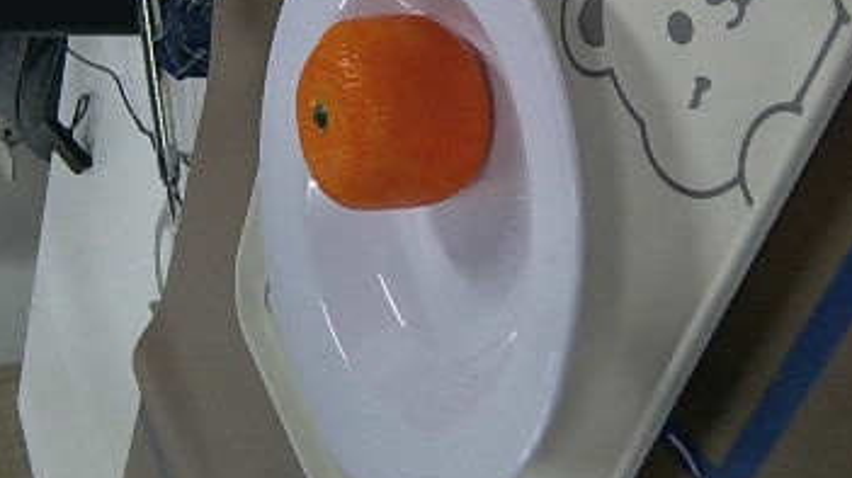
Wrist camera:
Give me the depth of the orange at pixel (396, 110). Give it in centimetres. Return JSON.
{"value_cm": 36.9}
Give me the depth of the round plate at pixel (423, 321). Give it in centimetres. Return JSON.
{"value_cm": 44.3}
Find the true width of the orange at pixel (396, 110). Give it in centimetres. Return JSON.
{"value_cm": 6.8}
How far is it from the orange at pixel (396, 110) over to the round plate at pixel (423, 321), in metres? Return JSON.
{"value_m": 0.114}
